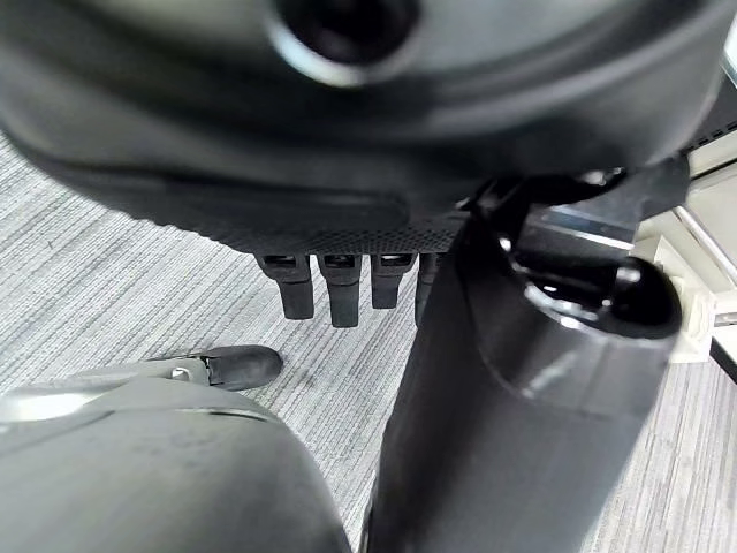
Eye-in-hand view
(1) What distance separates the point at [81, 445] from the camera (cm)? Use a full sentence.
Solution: The estimated depth of the point at [81, 445] from the camera is 13.9 centimeters.
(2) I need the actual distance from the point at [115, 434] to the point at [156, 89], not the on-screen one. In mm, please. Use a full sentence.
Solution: Between the point at [115, 434] and the point at [156, 89], the distance is 160 millimeters.
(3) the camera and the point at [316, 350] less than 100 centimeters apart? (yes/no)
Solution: Yes.
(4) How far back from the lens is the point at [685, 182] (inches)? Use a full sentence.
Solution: From where the picture was taken, the point at [685, 182] is about 2.5 inches away.
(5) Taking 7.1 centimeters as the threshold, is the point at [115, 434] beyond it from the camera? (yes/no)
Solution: Yes.
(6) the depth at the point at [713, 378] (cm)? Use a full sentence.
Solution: The point at [713, 378] lies at roughly 108.7 centimeters from the camera.
